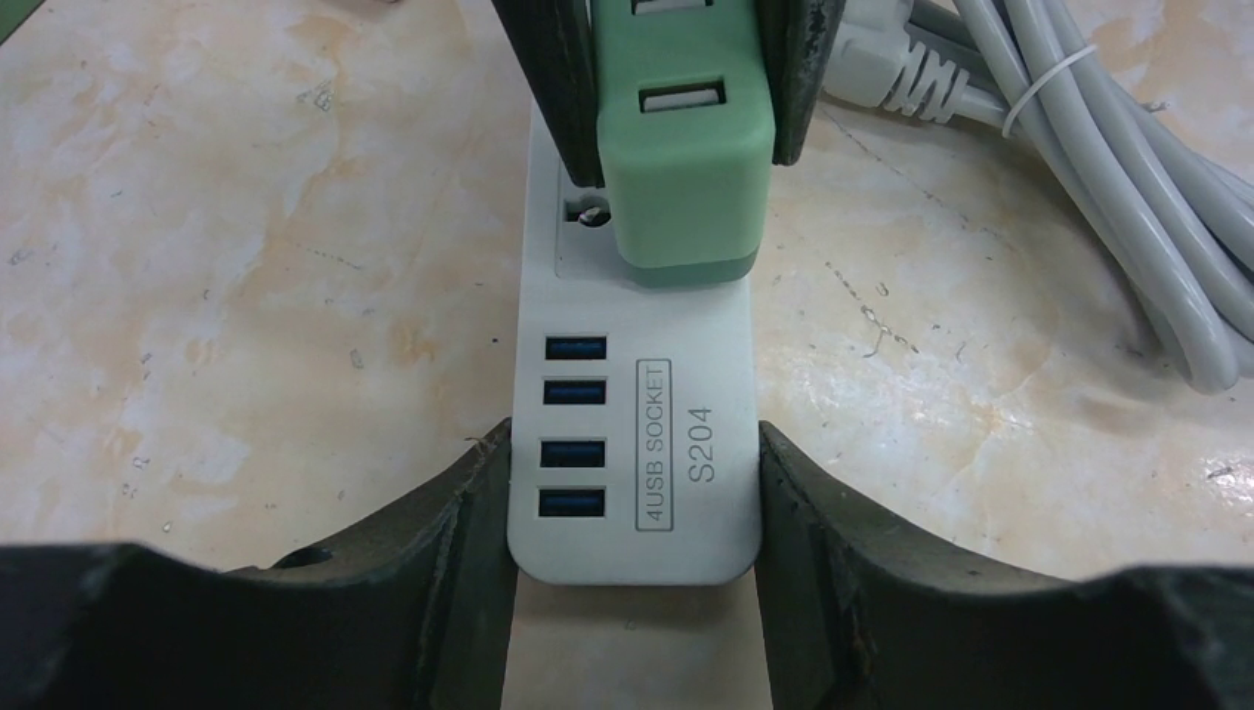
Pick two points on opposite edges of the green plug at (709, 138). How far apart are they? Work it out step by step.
True size ≈ 2.5 cm
Endpoints: (599, 144), (774, 136)
Size in pixels = √((774 - 599)² + (144 - 136)²) = 175 px
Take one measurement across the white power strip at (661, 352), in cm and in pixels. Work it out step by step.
True size ≈ 4.8 cm
Endpoints: (518, 346), (752, 356)
Size in pixels = √((752 - 518)² + (356 - 346)²) = 234 px
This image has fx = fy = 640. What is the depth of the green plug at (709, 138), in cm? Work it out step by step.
Distance = focal length · true size / size in pixels = 640 · 2.5 / 175 = 9.1 cm
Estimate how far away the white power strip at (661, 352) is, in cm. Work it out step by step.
Distance = focal length · true size / size in pixels = 640 · 4.8 / 234 = 13.1 cm
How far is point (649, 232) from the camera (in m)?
0.108
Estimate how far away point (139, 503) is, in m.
0.157
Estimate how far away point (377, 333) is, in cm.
16.8
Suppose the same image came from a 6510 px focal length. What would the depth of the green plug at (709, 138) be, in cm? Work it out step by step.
Distance = focal length · true size / size in pixels = 6510 · 2.5 / 175 = 93.0 cm
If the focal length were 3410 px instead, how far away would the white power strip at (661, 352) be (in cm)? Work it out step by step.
Distance = focal length · true size / size in pixels = 3410 · 4.8 / 234 = 69.9 cm
